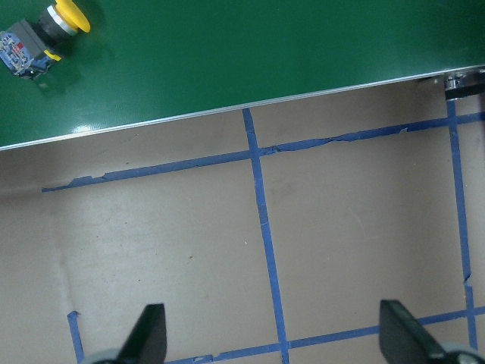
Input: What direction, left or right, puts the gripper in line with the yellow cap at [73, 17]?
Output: Left!
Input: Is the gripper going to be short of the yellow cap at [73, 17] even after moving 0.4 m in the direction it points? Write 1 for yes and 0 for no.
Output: 0
